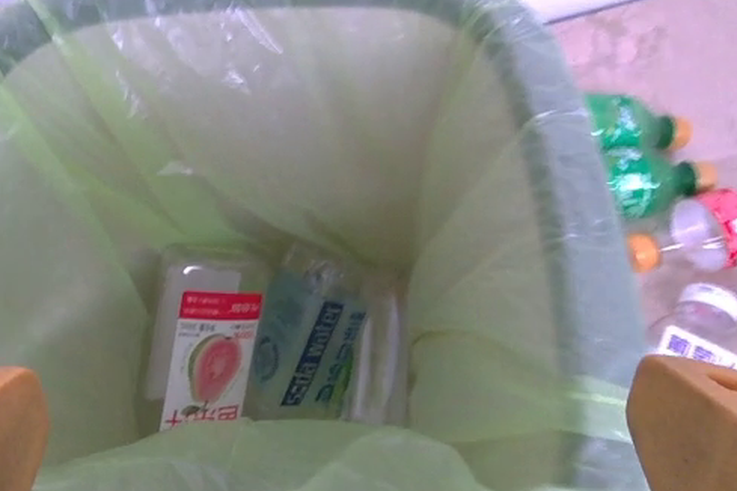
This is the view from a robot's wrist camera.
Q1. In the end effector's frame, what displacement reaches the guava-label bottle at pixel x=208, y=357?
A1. 7.5 centimeters to the left, 19.1 centimeters down, 20.7 centimeters forward

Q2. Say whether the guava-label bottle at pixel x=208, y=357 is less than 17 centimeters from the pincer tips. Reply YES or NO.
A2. NO

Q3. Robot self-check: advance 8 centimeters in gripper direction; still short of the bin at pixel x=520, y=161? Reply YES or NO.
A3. YES

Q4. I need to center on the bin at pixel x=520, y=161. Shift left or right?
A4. right

